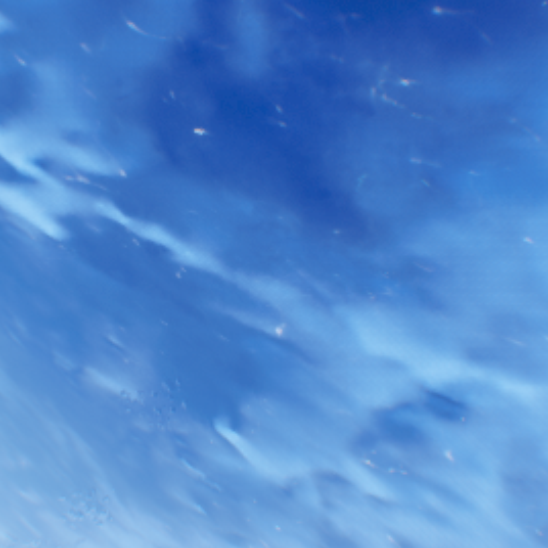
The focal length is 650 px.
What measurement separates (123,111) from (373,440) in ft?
23.3

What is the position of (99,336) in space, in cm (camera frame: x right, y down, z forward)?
(-392, 138, 1407)

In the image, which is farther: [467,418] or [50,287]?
[50,287]

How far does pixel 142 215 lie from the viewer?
10.9 m

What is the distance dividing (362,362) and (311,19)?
548cm

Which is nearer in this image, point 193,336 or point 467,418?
point 467,418

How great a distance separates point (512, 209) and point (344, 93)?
2359 millimetres

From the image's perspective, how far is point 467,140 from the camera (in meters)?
7.69

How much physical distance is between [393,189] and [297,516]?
9255 millimetres

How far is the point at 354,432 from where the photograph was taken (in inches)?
474

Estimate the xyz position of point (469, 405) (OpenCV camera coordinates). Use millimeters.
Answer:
(2850, 1983, 10326)

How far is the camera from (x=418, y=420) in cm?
1105

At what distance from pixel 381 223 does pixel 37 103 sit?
19.2ft

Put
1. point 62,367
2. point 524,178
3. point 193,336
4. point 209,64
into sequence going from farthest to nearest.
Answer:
point 62,367
point 193,336
point 209,64
point 524,178

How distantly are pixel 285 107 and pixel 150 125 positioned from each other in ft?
7.53

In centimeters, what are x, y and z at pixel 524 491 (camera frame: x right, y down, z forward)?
(387, 345, 1099)

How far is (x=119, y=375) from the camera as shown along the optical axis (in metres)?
14.7

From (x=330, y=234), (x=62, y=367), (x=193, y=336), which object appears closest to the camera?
(x=330, y=234)

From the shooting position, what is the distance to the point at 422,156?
26.4ft

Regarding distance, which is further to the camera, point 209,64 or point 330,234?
point 330,234

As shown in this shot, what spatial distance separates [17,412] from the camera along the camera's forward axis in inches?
754

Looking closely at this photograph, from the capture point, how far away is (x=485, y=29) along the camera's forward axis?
6.89 metres

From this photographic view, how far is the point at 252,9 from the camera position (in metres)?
7.76
